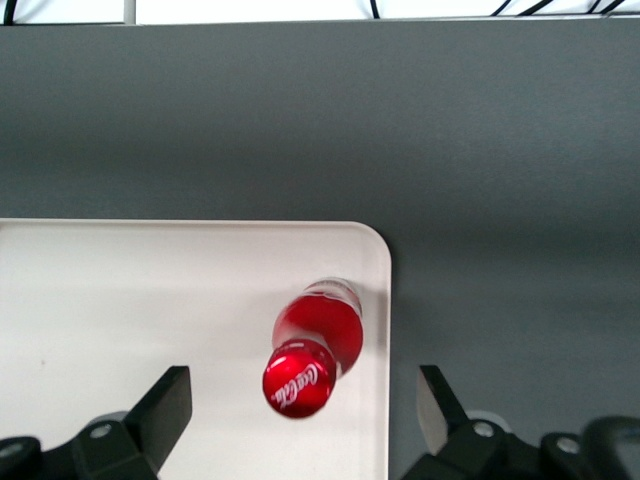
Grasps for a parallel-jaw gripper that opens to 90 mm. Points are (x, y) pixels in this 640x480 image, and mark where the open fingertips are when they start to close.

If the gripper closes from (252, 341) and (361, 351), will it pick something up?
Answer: Yes

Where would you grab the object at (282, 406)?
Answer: [[253, 343], [356, 378]]

